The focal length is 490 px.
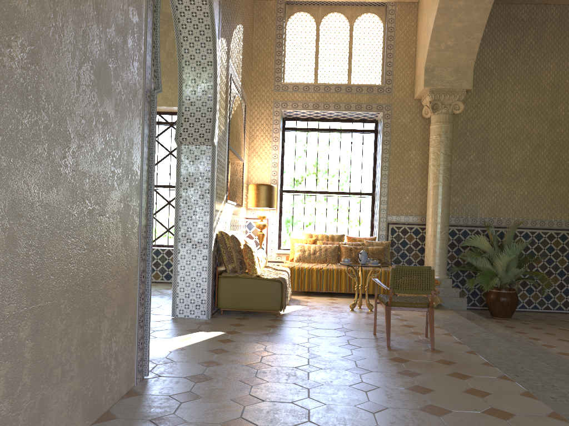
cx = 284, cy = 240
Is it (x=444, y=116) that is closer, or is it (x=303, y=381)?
(x=303, y=381)

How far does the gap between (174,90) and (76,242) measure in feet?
36.3

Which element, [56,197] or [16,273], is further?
[56,197]

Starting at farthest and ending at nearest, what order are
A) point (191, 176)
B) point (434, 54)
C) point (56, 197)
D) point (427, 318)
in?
point (434, 54) → point (191, 176) → point (427, 318) → point (56, 197)

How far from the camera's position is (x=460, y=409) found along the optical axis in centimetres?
475

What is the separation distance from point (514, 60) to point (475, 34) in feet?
7.59

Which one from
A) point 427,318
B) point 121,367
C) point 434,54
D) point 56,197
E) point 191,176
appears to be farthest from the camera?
point 434,54

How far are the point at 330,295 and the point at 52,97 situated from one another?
9964mm

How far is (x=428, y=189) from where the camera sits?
12874 millimetres

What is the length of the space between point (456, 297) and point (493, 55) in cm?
667

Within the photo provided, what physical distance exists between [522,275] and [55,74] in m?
13.1

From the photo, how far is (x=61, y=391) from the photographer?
352 cm

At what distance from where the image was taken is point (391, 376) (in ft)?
18.8

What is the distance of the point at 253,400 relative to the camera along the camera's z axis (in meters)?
4.79

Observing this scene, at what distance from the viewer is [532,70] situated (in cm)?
1331

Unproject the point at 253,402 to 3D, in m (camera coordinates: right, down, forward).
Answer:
(-0.30, 1.56, 4.73)

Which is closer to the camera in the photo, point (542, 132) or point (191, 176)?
point (191, 176)

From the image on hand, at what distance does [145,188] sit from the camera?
5.16m

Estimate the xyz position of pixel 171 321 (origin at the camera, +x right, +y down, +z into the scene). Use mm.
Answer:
(-1954, 1402, 8502)

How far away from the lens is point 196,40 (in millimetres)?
8429

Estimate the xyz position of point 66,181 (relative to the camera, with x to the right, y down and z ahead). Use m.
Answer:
(-1.54, -0.42, 3.49)

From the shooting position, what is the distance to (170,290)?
1246 cm

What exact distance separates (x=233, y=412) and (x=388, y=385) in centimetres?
187
